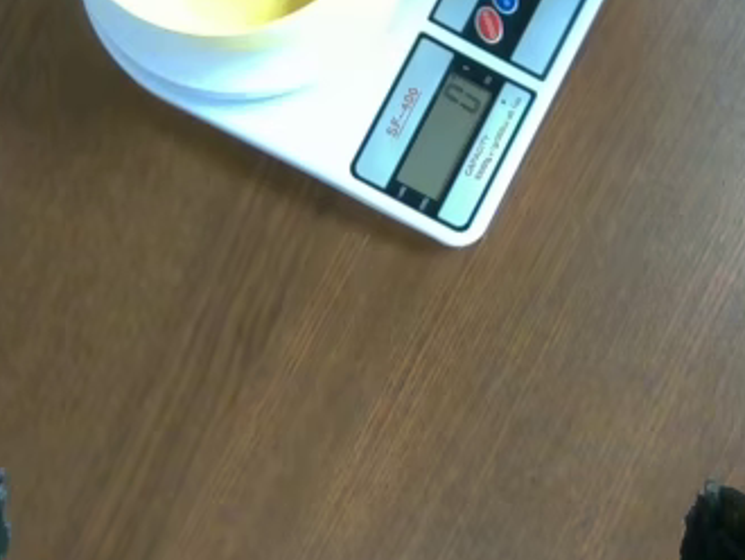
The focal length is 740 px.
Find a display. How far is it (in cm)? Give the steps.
Pixel: (457, 114)
Edges: (417, 191), (471, 82)
Apparent size = √((471 − 417)² + (191 − 82)²) = 122 px
Actual size ≈ 5.2 cm
Distance = focal length × actual size / apparent size = 740 × 5.2 / 122 = 31.5 cm
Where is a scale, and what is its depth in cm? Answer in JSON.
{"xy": [412, 125], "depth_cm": 30.7}
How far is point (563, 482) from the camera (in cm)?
31.0
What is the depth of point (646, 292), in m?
0.31
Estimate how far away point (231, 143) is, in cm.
33.3
